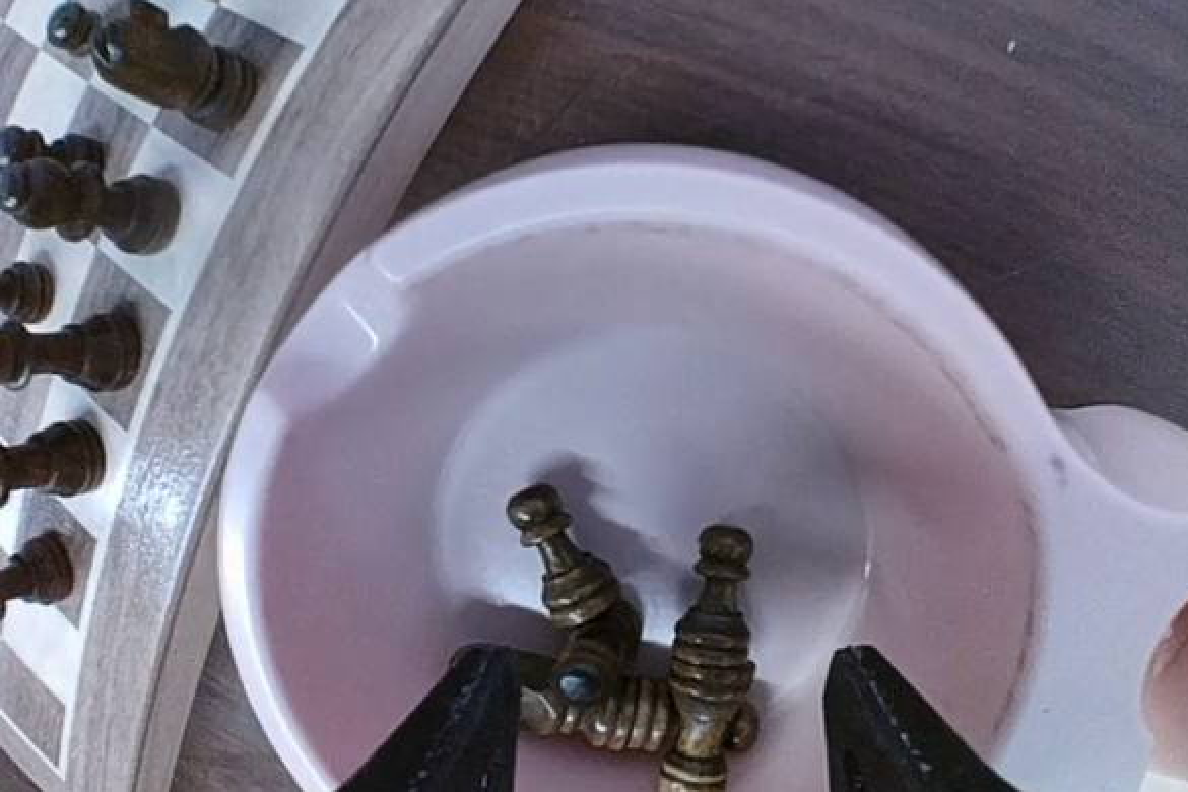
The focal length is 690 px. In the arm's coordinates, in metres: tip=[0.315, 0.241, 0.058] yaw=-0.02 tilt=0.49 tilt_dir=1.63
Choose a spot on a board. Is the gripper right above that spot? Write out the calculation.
Board: at (368, 49)
Spot straight below the gripper: (677, 611)
Gap right in the image ≈ -0.057 m
Gap up in the image ≈ 0.109 m
Image right, in the arm's axes = (cos(yaw), sin(yaw)) = (cos(-0.02), sin(-0.02)) = (1.000, -0.020)
Image up, in the arm's axes = (-sin(yaw), cos(yaw)) = (0.020, 1.000)
Move = gap right × image right + gap up × image up = -0.057 × (1.000, -0.020) + 0.109 × (0.020, 1.000) = (-0.055, 0.110) m
Goal = tip + move = (0.315, 0.241) + (-0.055, 0.110) = (0.260, 0.351) m
Distance to move = √((-0.055)² + 0.110²) = 0.123 m
Lined up (within 0.02 m)? 0.123 ≥ 0.02, so no
